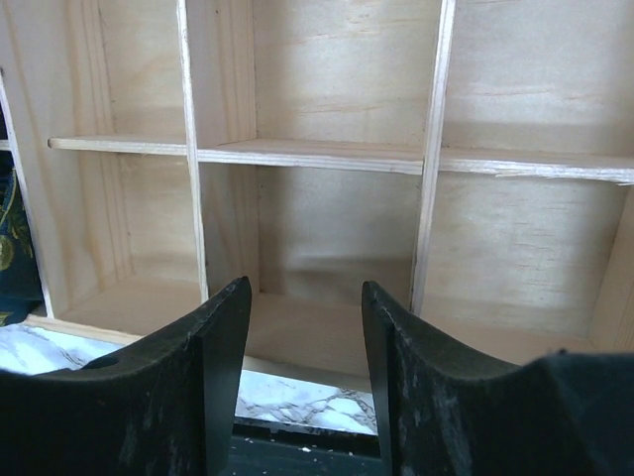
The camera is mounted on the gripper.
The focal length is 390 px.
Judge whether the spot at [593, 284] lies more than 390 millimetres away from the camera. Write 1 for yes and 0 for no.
0

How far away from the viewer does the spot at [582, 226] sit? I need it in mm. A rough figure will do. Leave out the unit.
153

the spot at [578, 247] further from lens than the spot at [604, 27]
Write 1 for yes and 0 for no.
1

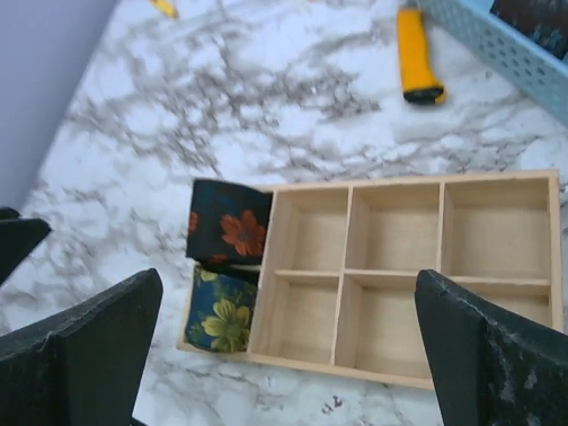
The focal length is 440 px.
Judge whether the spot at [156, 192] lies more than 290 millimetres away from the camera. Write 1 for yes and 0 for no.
1

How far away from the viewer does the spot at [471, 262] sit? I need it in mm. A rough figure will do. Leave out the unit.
358

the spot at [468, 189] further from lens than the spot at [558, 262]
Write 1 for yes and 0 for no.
1

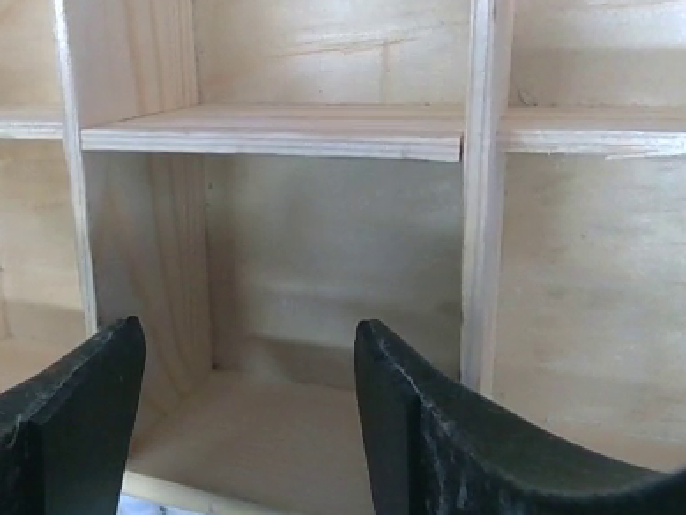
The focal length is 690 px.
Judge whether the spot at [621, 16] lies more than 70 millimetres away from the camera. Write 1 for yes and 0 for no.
1

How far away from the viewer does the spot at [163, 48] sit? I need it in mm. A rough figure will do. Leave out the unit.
155

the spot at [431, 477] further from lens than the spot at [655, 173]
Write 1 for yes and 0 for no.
0

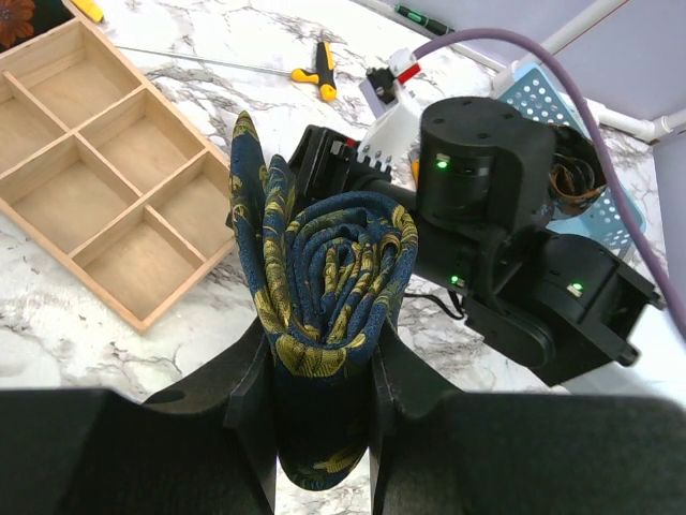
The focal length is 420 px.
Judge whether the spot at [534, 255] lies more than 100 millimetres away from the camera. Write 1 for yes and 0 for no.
1

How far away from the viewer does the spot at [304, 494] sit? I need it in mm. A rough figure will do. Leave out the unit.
406

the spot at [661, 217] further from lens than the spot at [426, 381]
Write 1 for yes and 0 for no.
1

